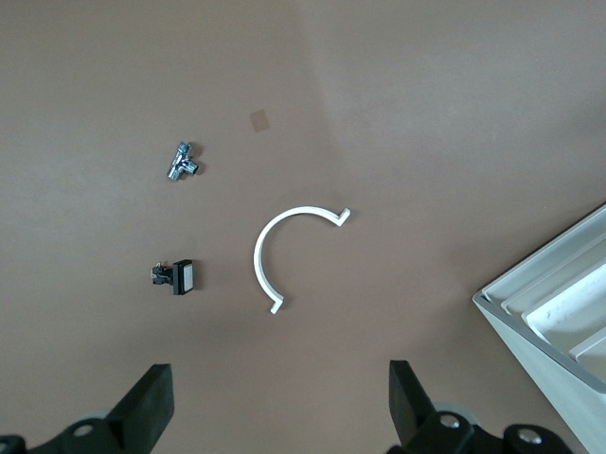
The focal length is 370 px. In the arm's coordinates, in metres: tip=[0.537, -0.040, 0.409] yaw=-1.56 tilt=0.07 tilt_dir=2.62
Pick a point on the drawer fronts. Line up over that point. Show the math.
Drawer fronts: pixel (559, 312)
Going straight down, the gripper lands at: (308, 232)
Gap right in the picture ≈ 0.298 m
Gap up in the picture ≈ -0.079 m
Picture right, in the arm's axes = (cos(yaw), sin(yaw)) = (cos(-1.56), sin(-1.56)) = (0.011, -1.000)
Picture up, in the arm's axes = (-sin(yaw), cos(yaw)) = (1.000, 0.011)
Move = gap right × picture right + gap up × picture up = 0.298 × (0.011, -1.000) + (-0.079) × (1.000, 0.011) = (-0.076, -0.299) m
Goal = tip + move = (0.537, -0.040) + (-0.076, -0.299) = (0.461, -0.339) m
Length of the move = √((-0.076)² + (-0.299)²) = 0.309 m
Lined up before moving (within 0.02 m)? 0.309 ≥ 0.02, so no
